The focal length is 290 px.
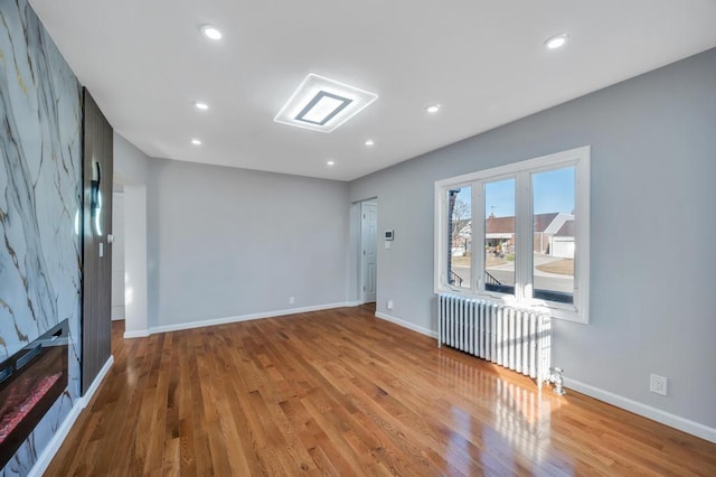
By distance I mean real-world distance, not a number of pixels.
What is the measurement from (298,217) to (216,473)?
14.0ft

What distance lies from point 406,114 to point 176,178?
3757 mm

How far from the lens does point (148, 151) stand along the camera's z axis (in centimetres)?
410

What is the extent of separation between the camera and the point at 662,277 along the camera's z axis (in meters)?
2.17

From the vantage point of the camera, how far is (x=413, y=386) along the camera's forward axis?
9.05 ft

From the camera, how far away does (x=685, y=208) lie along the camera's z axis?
6.81 feet

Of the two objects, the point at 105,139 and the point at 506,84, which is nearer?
the point at 506,84

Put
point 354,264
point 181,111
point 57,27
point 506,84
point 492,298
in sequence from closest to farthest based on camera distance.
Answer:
point 57,27
point 506,84
point 181,111
point 492,298
point 354,264

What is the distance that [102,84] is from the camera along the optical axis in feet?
7.73

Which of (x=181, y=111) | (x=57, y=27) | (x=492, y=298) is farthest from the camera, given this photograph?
(x=492, y=298)

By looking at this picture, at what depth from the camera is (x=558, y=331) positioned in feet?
8.97

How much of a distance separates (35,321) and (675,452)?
13.3ft

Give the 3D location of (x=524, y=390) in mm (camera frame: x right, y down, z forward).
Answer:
(1560, 1424, 2686)

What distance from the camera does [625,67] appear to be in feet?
7.09

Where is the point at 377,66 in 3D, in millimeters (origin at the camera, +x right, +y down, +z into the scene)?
(145, -1275, 2123)

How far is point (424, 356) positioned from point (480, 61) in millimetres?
3064

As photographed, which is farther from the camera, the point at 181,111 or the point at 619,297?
the point at 181,111

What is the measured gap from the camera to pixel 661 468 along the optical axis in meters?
1.73

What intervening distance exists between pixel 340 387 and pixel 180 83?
3.01m

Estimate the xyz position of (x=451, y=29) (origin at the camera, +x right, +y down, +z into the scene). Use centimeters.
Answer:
(57, -128, 176)

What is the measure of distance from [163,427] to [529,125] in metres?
4.26

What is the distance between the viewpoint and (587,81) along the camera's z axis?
92.0 inches

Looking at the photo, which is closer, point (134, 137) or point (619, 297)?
point (619, 297)
